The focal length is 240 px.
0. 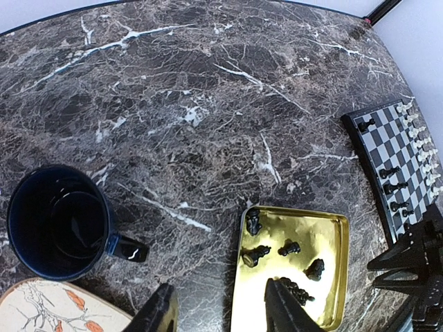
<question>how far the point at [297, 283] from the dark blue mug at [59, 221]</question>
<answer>29.6 cm</answer>
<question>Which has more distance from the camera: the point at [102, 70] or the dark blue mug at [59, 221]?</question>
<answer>The point at [102, 70]</answer>
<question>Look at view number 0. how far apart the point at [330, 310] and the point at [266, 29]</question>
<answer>48.1 cm</answer>
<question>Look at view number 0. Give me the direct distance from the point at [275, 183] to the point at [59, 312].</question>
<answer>30.3 cm</answer>
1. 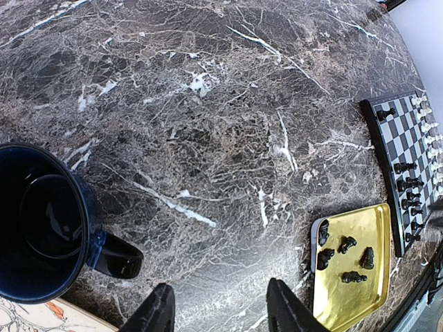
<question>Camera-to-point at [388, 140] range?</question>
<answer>31.8 cm</answer>
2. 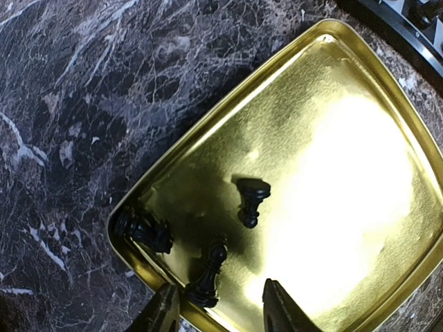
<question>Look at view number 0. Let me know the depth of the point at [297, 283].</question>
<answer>27.3 cm</answer>
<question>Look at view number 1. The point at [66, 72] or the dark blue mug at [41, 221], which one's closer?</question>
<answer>The dark blue mug at [41, 221]</answer>
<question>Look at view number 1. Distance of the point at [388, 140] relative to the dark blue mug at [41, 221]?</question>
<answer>46.7 cm</answer>
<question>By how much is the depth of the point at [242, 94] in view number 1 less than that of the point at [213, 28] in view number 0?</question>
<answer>9.9 cm</answer>
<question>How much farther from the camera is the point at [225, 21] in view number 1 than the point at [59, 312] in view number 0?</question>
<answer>7.8 cm</answer>
